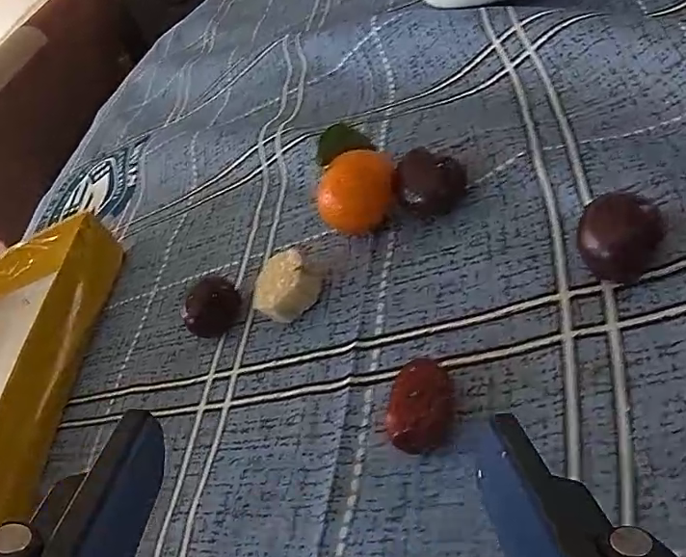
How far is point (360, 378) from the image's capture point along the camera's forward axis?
21.4 cm

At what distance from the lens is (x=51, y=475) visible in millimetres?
279

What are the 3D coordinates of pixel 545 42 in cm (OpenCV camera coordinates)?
(9.7, -11.1, 25.3)

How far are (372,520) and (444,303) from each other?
0.083 m

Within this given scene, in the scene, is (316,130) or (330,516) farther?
(316,130)

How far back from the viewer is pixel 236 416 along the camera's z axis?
236 mm

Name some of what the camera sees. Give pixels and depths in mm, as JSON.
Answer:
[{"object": "pale cube", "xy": [286, 283], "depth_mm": 245}, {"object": "tray", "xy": [65, 296], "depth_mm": 333}, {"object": "red date", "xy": [419, 406], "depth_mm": 175}]

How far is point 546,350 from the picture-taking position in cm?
17.8

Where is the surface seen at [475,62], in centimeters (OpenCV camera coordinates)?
(7.0, -11.2, 28.9)

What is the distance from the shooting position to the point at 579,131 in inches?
8.90

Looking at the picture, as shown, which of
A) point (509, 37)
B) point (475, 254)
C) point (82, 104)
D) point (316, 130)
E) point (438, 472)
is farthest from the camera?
point (82, 104)

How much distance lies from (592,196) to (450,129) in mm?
87

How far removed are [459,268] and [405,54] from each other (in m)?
0.169

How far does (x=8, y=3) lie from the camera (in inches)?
74.22

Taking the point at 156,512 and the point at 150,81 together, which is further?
the point at 150,81

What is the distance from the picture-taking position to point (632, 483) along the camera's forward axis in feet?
0.448

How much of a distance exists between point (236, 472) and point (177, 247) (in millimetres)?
179

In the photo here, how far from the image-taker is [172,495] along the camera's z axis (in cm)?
22.5
